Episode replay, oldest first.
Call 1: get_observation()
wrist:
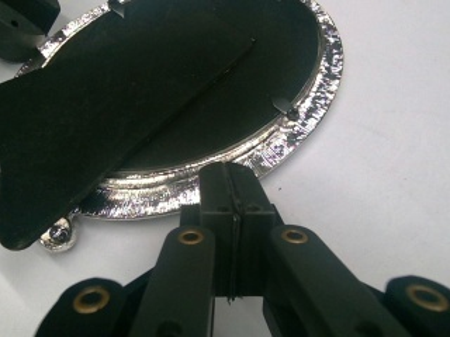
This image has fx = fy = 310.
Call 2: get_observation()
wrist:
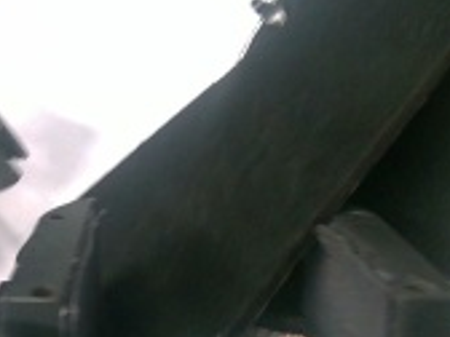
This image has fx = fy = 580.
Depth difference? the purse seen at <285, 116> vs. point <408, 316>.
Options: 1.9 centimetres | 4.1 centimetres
4.1 centimetres

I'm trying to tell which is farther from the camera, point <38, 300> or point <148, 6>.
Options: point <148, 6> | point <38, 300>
point <148, 6>

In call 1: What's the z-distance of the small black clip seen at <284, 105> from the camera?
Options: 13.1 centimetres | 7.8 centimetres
13.1 centimetres

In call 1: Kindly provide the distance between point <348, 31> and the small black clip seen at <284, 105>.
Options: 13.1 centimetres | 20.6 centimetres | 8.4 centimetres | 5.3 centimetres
8.4 centimetres

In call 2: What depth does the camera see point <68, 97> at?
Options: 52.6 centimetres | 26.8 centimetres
26.8 centimetres

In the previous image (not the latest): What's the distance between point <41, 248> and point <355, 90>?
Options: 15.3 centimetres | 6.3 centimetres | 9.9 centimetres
15.3 centimetres

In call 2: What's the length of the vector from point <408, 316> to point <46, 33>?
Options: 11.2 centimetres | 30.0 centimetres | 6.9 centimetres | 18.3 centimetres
30.0 centimetres

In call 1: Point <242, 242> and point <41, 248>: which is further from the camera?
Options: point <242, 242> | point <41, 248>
point <41, 248>

